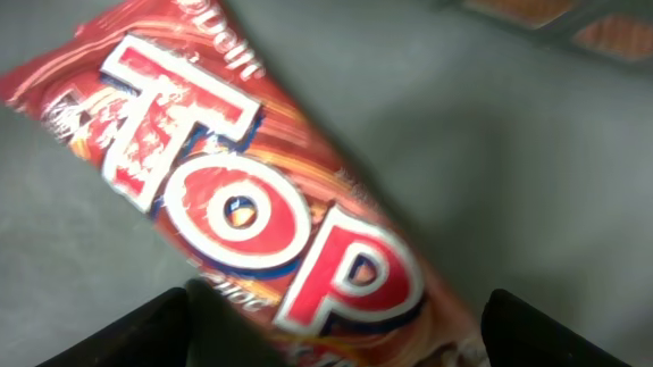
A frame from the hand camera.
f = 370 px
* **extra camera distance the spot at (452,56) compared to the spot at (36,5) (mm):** 22
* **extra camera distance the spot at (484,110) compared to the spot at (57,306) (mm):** 23
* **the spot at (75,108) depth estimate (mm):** 79
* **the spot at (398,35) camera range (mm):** 105
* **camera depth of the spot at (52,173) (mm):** 90
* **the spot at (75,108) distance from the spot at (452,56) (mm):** 99
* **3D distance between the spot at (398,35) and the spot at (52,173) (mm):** 97
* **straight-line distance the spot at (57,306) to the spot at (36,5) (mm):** 73
